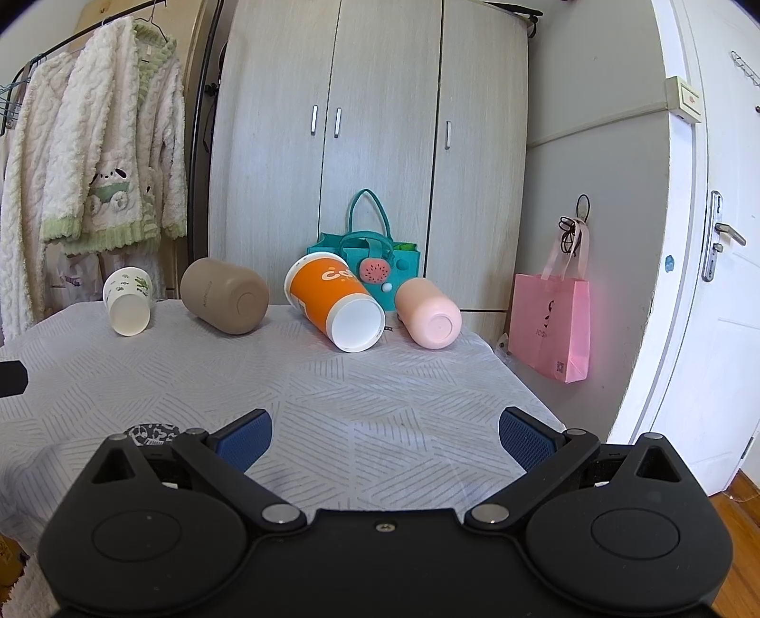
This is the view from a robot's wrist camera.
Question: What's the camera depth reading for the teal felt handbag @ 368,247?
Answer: I'd estimate 0.925 m.

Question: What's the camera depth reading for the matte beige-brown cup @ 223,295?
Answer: I'd estimate 0.334 m.

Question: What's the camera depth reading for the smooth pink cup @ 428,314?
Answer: I'd estimate 0.363 m.

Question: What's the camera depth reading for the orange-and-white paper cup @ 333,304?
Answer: I'd estimate 0.340 m.

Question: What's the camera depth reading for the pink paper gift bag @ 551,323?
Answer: I'd estimate 0.882 m.

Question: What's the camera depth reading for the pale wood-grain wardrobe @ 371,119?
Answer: I'd estimate 0.956 m.

